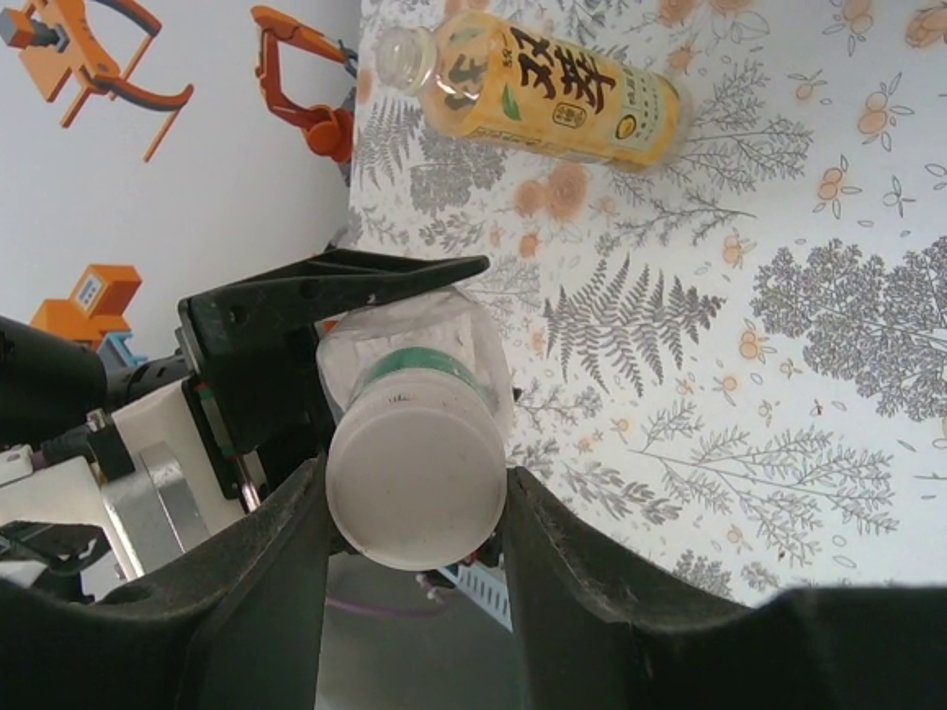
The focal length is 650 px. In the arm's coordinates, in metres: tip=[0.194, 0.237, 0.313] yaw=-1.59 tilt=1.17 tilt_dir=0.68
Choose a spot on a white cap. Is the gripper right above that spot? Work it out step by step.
White cap: at (412, 491)
Spot straight below the gripper: (932, 404)
Error right in the picture ≈ 0.013 m (measured parallel to the ground, though from here the point appears left of the landing spot)
Error up in the picture ≈ -0.001 m
Picture right, in the arm's axes = (cos(yaw), sin(yaw)) = (cos(-1.59), sin(-1.59)) = (-0.019, -1.000)
Picture up, in the arm's axes = (-sin(yaw), cos(yaw)) = (1.000, -0.019)
Move = error right × picture right + error up × picture up = 0.013 × (-0.019, -1.000) + (-0.001) × (1.000, -0.019) = (-0.001, -0.013) m
Target = tip + move = (0.194, 0.237) + (-0.001, -0.013) = (0.193, 0.224) m
Length of the move = √((-0.001)² + (-0.013)²) = 0.013 m
Lined up (within 0.02 m)? 0.013 < 0.02, so yes
